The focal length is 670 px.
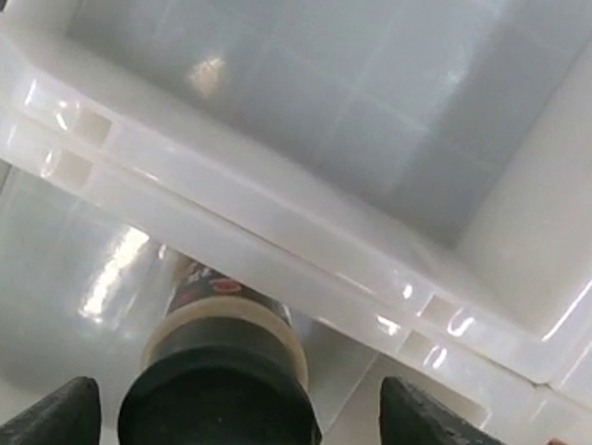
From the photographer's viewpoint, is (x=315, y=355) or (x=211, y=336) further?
(x=315, y=355)

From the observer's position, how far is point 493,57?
0.222 meters

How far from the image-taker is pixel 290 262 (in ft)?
0.504

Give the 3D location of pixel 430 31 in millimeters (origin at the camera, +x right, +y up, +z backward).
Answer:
(41, 59, -219)

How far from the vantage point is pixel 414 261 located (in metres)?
0.169

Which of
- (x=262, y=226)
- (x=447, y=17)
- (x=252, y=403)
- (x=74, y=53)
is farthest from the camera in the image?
(x=447, y=17)

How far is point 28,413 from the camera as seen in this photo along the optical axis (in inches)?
4.39

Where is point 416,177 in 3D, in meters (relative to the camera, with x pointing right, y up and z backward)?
(0.040, 0.015, -0.229)

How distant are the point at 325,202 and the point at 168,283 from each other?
3.06 inches

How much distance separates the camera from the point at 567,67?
0.225 meters

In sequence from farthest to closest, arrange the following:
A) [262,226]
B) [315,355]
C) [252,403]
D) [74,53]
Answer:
[315,355]
[74,53]
[262,226]
[252,403]

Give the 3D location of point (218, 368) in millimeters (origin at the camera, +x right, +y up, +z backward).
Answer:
(-15, -29, -128)

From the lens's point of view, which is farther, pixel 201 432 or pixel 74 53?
pixel 74 53

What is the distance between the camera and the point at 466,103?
22.5 cm

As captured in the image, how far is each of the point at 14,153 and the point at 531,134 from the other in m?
0.161

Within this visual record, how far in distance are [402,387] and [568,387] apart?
0.185 ft

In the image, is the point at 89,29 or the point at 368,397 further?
the point at 368,397

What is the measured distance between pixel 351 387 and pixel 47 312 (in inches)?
4.49

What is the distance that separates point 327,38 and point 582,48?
8.1 cm

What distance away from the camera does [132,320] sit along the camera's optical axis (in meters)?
0.235

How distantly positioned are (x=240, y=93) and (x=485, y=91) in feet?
0.258

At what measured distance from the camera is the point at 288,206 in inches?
5.94

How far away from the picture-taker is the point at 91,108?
0.143 metres
